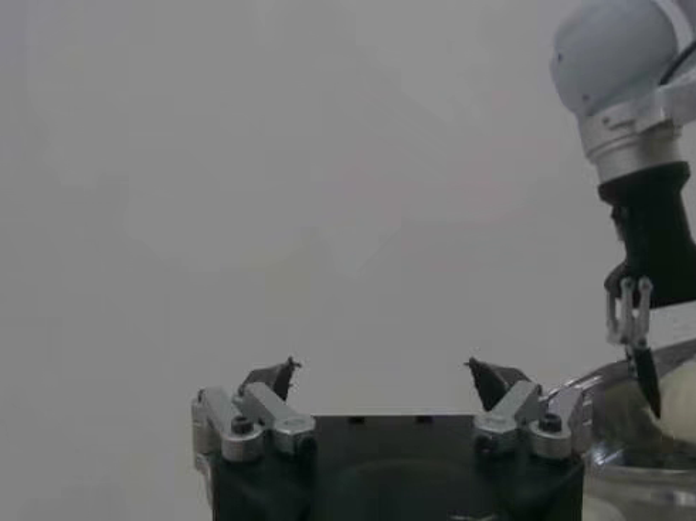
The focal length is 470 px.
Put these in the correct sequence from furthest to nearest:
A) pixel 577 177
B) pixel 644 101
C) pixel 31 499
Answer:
pixel 577 177 → pixel 31 499 → pixel 644 101

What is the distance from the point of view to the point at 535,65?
65.0cm

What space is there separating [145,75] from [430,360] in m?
0.52

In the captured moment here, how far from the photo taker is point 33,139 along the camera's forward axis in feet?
1.88

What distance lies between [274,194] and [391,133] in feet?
0.58

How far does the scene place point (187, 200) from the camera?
59.2 centimetres

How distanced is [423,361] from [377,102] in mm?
351

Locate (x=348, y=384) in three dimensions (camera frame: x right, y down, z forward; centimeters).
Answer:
(0.0, 16.2, 60.9)

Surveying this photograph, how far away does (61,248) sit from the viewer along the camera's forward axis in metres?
0.57

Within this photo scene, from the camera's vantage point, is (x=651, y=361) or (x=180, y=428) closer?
(x=651, y=361)

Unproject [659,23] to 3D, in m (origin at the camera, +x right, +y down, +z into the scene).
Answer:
(0.215, -0.163, 0.314)

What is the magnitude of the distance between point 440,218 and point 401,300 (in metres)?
0.12

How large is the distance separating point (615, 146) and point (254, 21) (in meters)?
0.47

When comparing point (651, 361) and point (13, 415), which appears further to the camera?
point (13, 415)

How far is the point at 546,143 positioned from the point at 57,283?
0.67 metres

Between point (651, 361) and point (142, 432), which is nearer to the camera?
point (651, 361)

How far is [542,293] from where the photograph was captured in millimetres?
646

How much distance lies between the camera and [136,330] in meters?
0.58

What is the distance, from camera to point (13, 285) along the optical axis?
1.858 ft

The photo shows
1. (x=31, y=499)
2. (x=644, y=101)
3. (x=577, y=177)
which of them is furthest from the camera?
(x=577, y=177)

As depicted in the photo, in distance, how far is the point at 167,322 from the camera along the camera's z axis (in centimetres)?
58.6

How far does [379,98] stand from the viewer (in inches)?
24.56

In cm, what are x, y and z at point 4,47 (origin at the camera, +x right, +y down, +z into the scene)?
(-41.6, -25.9, 57.1)
